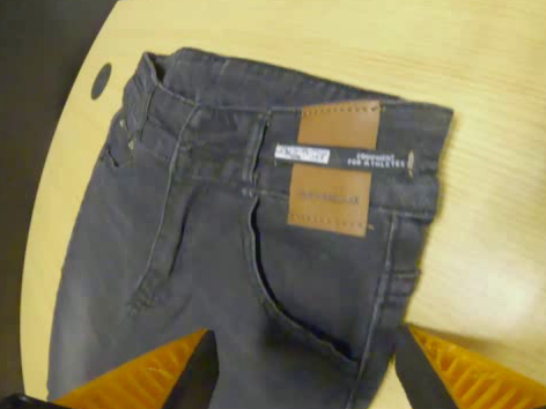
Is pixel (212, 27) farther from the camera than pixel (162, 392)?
yes
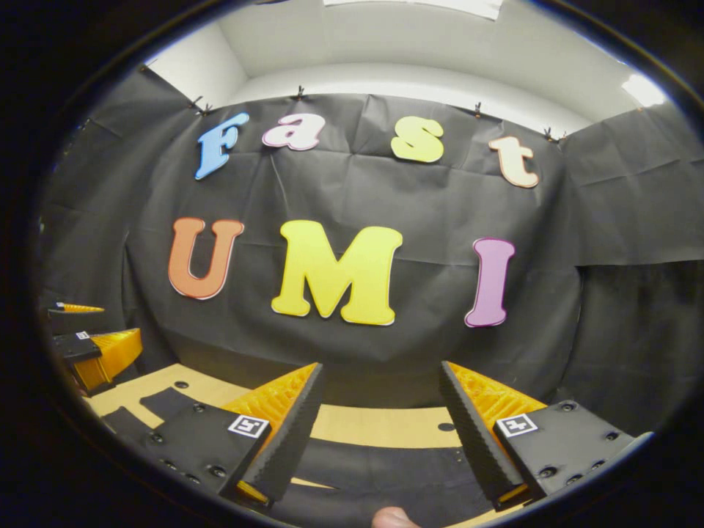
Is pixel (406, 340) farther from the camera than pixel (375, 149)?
no
